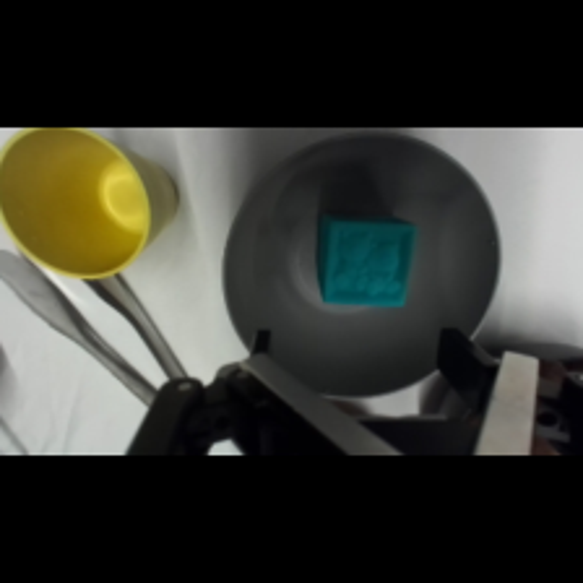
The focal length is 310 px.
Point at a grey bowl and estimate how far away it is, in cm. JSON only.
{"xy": [269, 258], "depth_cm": 23.2}
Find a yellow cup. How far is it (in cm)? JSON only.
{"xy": [76, 204], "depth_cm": 21.2}
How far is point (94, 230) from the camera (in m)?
0.220
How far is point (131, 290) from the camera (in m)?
0.259
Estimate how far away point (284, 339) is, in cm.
24.1
